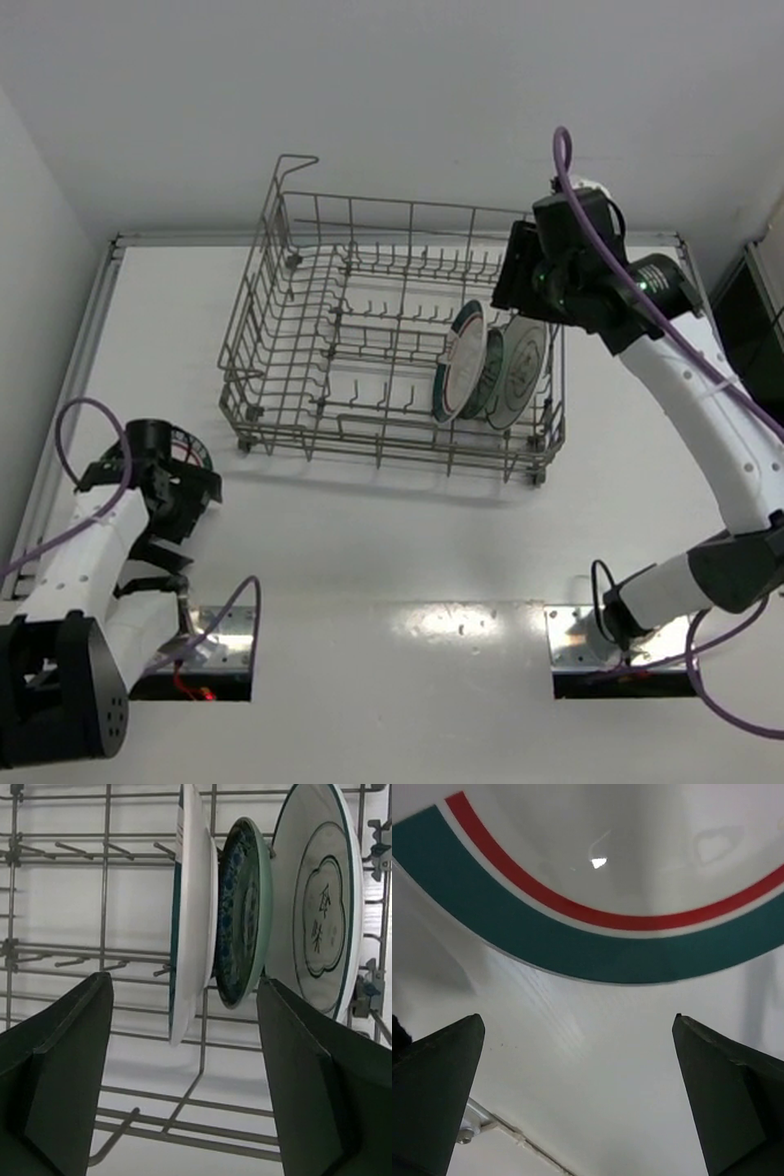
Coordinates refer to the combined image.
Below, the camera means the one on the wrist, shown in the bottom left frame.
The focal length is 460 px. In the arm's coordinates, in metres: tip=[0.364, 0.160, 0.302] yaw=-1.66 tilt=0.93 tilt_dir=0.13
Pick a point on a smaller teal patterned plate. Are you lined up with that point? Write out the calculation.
Smaller teal patterned plate: at (241, 910)
Going straight down, the gripper lands at: (253, 962)
Offset right in the image ≈ -0.023 m
Offset up in the image ≈ 0.042 m
Image right, in the arm's axes = (cos(yaw), sin(yaw)) = (cos(-1.66), sin(-1.66)) = (-0.089, -0.996)
Image up, in the arm's axes = (-sin(yaw), cos(yaw)) = (0.996, -0.089)
Move = offset right × image right + offset up × image up = -0.023 × (-0.089, -0.996) + 0.042 × (0.996, -0.089) = (0.044, 0.019) m
Target = tip + move = (0.364, 0.160) + (0.044, 0.019) = (0.408, 0.179) m
Length of the move = √(0.044² + 0.019²) = 0.048 m
Lined up (within 0.02 m)? 0.048 ≥ 0.02, so no
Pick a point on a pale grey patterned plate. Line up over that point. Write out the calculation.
Pale grey patterned plate: at (318, 898)
Going straight down, the gripper lands at: (253, 962)
Offset right in the image ≈ 0.043 m
Offset up in the image ≈ 0.045 m
Image right, in the arm's axes = (cos(yaw), sin(yaw)) = (cos(-1.66), sin(-1.66)) = (-0.089, -0.996)
Image up, in the arm's axes = (-sin(yaw), cos(yaw)) = (0.996, -0.089)
Move = offset right × image right + offset up × image up = 0.043 × (-0.089, -0.996) + 0.045 × (0.996, -0.089) = (0.041, -0.047) m
Target = tip + move = (0.364, 0.160) + (0.041, -0.047) = (0.405, 0.113) m
Length of the move = √(0.041² + (-0.047)²) = 0.062 m
Lined up before the move (within 0.02 m)? 0.062 ≥ 0.02, so no
